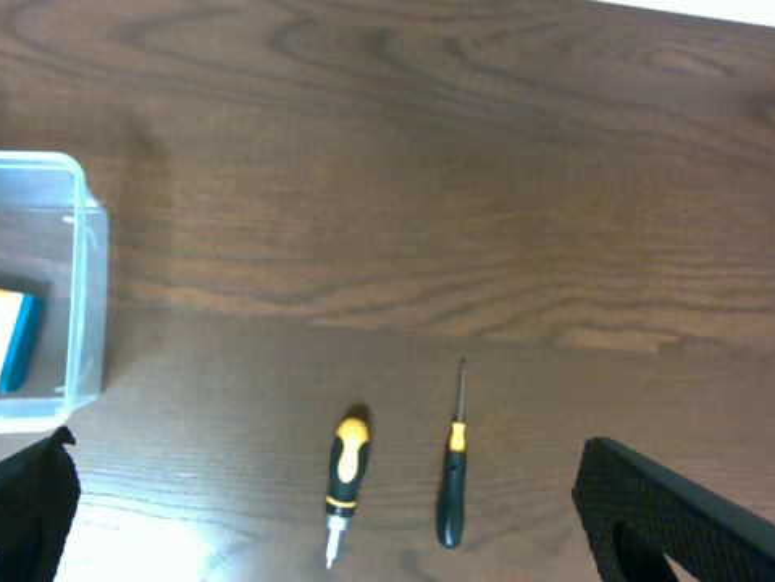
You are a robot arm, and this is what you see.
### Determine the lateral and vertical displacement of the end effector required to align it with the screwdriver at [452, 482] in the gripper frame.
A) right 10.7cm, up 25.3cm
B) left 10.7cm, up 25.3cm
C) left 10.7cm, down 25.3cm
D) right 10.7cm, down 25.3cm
D

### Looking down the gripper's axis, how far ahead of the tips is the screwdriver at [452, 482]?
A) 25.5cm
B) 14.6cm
A

